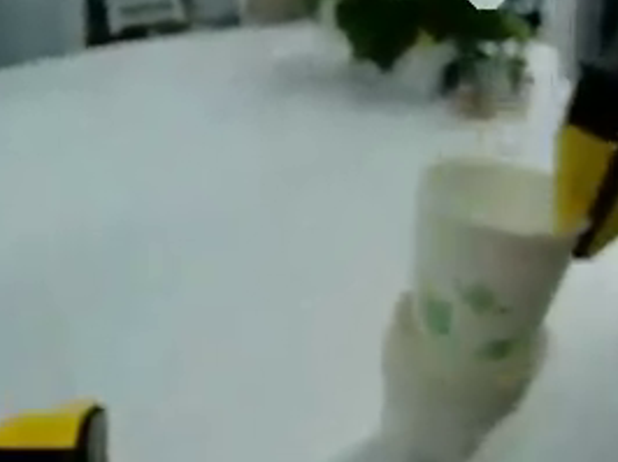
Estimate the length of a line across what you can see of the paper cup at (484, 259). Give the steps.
Actual span ≈ 5.6 cm
Opposite edges: (417, 256), (568, 263)
Span in pixels = √((568 − 417)² + (263 − 256)²) = 151 px
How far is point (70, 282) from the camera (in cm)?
34.7
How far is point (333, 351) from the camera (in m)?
0.34
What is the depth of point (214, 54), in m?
1.03
